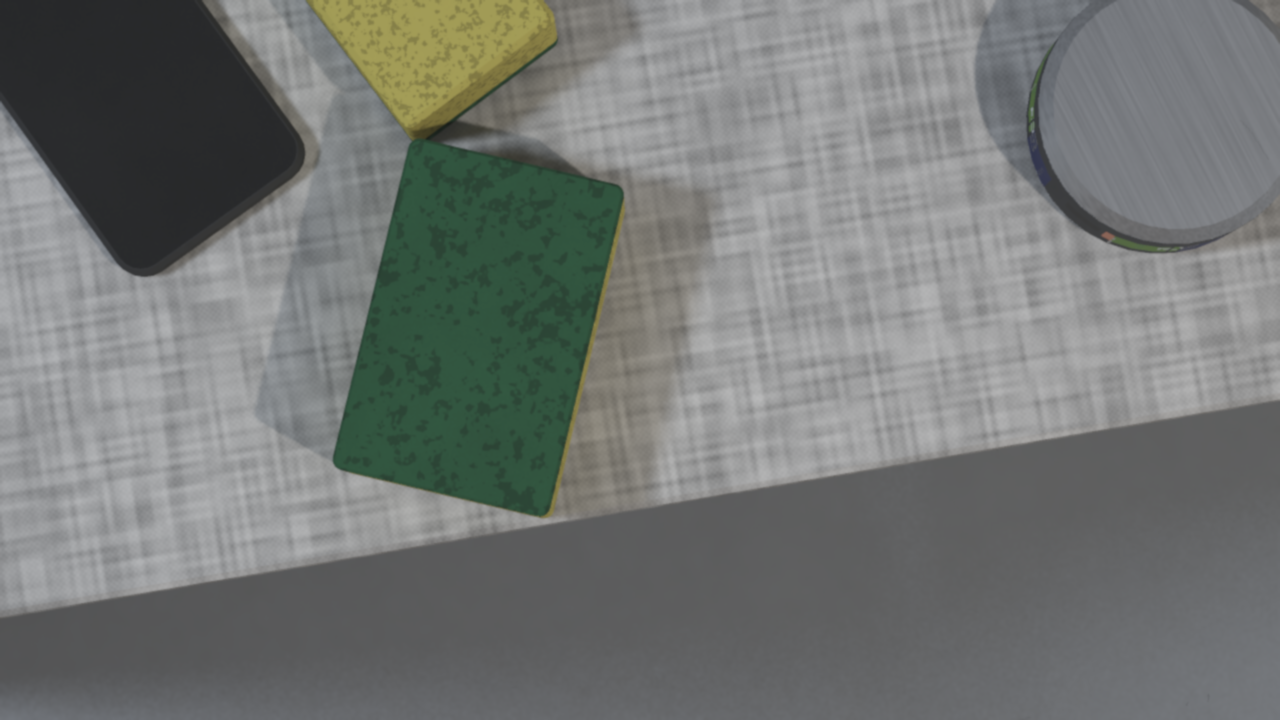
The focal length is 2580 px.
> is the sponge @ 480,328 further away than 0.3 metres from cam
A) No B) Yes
B
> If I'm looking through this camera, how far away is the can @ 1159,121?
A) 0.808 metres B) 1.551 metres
A
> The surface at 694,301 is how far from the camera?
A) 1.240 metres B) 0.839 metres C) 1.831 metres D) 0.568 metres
B
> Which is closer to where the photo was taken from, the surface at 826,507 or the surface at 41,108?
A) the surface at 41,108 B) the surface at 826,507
A
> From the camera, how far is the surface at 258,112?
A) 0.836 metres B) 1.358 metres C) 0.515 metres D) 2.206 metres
A
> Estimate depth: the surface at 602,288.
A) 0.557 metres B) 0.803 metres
B
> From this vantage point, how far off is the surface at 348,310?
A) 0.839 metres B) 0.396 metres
A
